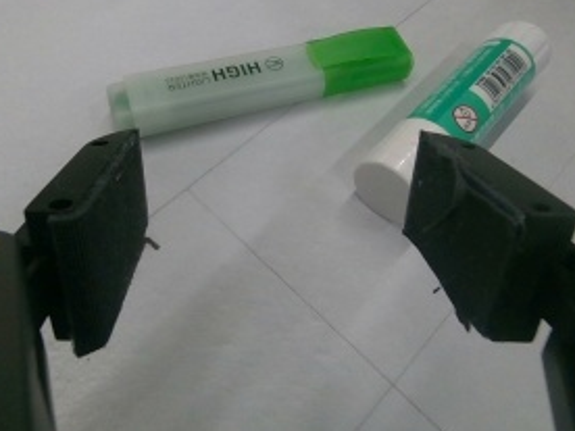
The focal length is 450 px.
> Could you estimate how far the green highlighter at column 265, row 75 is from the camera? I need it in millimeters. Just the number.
171
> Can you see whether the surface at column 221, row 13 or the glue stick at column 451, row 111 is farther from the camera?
surface at column 221, row 13
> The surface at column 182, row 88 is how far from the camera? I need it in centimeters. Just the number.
16.3
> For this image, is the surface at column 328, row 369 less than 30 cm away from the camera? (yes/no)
Yes.
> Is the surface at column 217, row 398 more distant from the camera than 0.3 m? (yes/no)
No.
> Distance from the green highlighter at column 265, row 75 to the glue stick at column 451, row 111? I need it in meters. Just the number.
0.067
